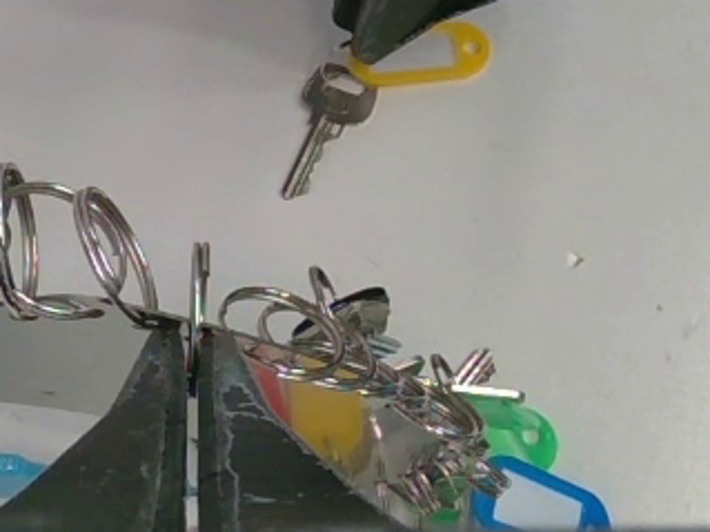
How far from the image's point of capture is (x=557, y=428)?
0.30 m

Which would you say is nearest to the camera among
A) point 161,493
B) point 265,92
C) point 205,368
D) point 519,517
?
point 161,493

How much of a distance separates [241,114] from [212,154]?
0.059 feet

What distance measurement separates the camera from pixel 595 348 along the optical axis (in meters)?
0.31

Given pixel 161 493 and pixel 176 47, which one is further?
pixel 176 47

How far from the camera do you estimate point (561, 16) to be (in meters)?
0.35

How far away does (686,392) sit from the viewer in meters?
0.30

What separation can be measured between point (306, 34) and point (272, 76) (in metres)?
0.02

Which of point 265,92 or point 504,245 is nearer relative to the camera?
point 504,245

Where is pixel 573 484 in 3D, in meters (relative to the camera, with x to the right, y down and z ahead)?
(0.062, 0.063, 0.293)

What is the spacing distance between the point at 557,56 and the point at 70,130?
0.17 m

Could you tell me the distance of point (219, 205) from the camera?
1.068ft

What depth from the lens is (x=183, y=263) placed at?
31.9 centimetres

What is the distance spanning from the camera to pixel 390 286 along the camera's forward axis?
0.32m

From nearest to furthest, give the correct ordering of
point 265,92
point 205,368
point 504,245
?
1. point 205,368
2. point 504,245
3. point 265,92

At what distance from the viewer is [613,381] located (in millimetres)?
303

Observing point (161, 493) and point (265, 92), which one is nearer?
point (161, 493)

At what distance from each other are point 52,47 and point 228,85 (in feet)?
0.23

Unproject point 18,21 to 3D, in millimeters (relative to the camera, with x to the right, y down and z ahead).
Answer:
(-130, -95, 354)

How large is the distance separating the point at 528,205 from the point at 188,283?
0.374ft

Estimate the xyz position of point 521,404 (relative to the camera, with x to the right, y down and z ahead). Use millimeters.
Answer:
(49, 41, 301)

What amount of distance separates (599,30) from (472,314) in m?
0.11

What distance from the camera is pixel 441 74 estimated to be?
340 millimetres
